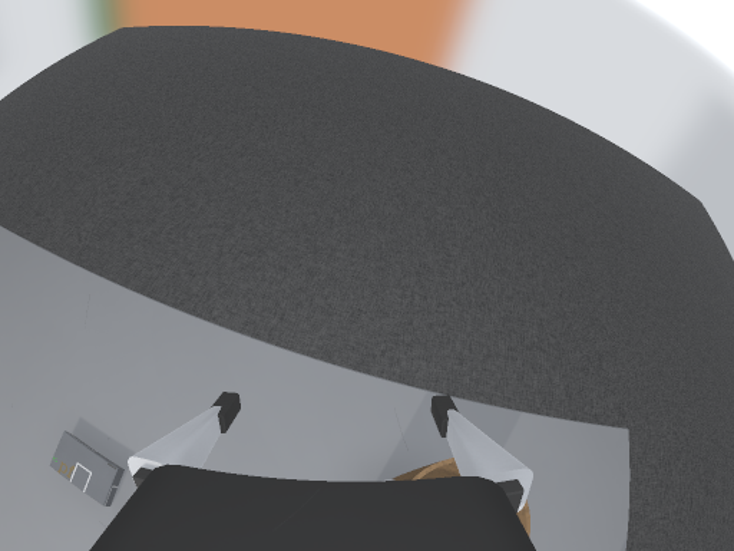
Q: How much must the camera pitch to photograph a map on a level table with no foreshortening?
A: 37 deg
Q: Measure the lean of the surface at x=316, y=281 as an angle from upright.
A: 90 deg
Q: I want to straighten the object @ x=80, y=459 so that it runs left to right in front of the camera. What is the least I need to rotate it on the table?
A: 15 deg
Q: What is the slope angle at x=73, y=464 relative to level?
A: 0 deg
